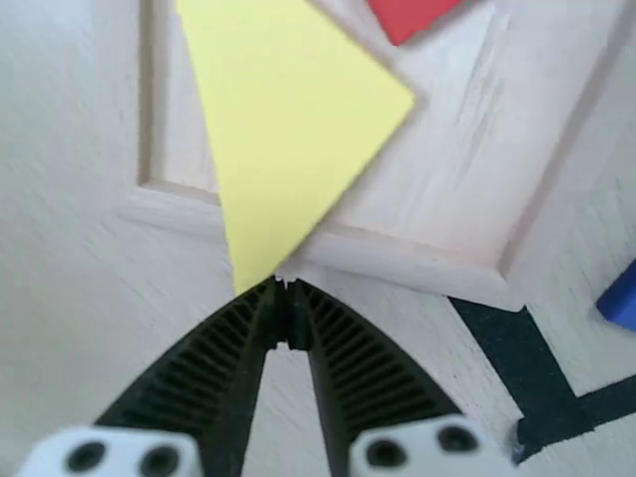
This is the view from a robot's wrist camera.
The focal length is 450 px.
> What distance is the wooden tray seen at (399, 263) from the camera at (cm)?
13.4 cm
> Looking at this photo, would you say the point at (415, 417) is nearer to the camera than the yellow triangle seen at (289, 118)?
yes
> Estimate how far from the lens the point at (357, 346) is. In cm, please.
10.1 cm
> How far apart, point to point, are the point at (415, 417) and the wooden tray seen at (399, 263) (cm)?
5.7 cm
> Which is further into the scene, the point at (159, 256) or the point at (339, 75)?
the point at (159, 256)
